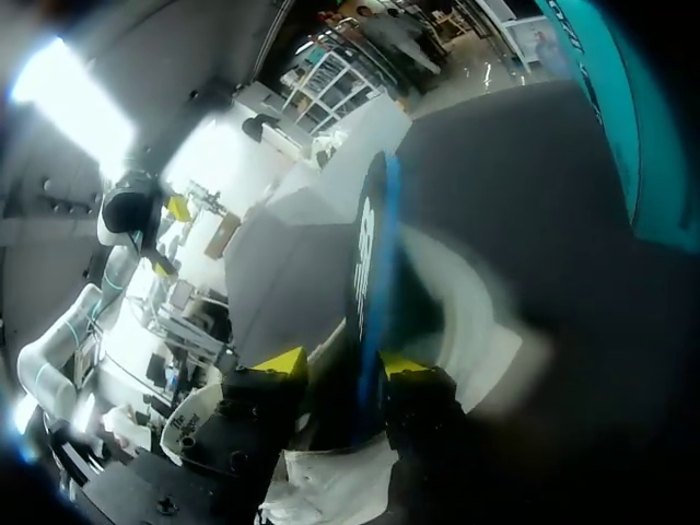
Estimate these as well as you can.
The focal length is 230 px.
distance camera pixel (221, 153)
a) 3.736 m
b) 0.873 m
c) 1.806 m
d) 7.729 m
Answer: a
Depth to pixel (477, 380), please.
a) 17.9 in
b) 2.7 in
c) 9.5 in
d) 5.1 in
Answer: d
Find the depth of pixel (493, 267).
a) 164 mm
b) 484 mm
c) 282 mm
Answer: a
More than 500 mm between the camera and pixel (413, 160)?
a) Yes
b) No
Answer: b
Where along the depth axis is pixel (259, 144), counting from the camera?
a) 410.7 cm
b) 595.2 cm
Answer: a
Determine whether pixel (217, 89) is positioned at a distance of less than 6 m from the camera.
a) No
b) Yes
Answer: b
